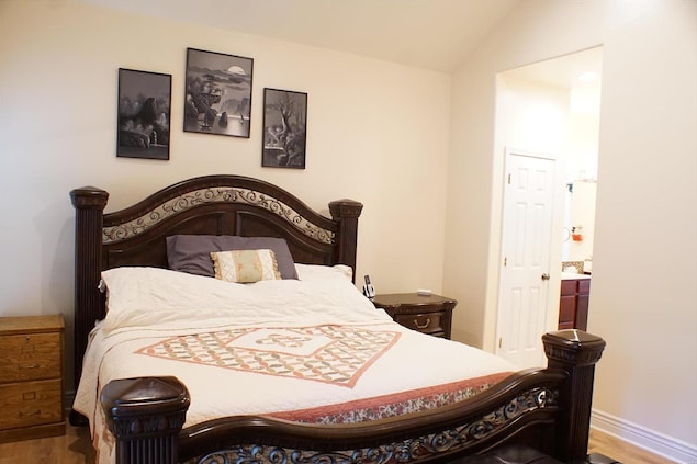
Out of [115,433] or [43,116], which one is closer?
[115,433]

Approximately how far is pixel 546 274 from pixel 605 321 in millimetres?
1317

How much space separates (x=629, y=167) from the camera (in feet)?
10.7

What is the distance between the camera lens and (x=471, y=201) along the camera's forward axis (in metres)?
4.48

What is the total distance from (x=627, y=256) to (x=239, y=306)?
240cm

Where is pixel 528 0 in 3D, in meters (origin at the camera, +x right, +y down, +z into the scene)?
(1.38, -1.77, 3.99)

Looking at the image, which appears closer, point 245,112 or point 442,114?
point 245,112

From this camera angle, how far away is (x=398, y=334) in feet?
9.10

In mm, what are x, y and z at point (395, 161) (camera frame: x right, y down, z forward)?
(405, -602, 4458)

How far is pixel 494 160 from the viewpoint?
14.0 feet

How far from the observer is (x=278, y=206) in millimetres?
3767

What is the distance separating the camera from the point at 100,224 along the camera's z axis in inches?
122

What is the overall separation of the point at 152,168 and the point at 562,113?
355 centimetres

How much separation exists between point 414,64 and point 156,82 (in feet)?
7.05

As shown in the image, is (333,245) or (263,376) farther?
(333,245)

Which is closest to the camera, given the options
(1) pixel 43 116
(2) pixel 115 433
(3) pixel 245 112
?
(2) pixel 115 433

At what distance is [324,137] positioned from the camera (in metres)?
4.12

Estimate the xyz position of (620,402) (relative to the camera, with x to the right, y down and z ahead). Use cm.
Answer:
(173, 108, 330)

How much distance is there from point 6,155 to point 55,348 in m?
1.19

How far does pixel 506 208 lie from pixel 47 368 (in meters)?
3.47

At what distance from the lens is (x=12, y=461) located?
8.58ft

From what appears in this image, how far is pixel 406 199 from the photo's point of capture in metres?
4.53

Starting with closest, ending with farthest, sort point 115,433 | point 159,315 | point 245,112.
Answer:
point 115,433
point 159,315
point 245,112
